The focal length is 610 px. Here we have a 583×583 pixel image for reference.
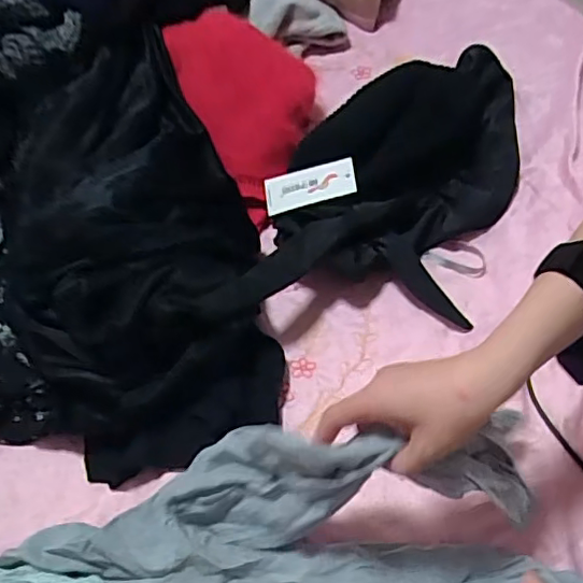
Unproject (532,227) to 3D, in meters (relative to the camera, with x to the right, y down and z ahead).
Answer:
(0.274, -0.071, 0.678)

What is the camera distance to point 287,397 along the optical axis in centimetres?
60.7

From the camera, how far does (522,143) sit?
2.465 feet

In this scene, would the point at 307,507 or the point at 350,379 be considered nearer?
the point at 307,507

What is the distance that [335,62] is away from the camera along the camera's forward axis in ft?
2.976

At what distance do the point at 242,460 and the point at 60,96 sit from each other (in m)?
0.458

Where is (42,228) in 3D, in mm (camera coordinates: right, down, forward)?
(-219, -47, 639)

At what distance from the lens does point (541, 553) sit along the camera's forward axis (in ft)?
1.521

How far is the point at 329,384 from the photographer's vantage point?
0.609 m

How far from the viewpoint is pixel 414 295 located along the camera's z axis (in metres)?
0.643

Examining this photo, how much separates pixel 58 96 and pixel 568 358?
613 millimetres

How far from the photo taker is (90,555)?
0.511m

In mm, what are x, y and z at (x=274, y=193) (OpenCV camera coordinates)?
(-10, -94, 681)

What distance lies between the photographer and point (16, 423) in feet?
2.078

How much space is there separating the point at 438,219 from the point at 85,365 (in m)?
0.384

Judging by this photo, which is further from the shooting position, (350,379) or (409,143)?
(409,143)

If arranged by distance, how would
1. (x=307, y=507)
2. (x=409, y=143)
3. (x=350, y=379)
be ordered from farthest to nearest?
(x=409, y=143) > (x=350, y=379) > (x=307, y=507)

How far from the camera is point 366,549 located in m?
0.482

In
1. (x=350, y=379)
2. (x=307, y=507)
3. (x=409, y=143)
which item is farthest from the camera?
(x=409, y=143)

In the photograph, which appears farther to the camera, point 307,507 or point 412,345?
point 412,345

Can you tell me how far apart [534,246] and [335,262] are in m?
0.226

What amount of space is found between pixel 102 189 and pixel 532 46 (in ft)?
1.941

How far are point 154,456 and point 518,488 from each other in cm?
33.2
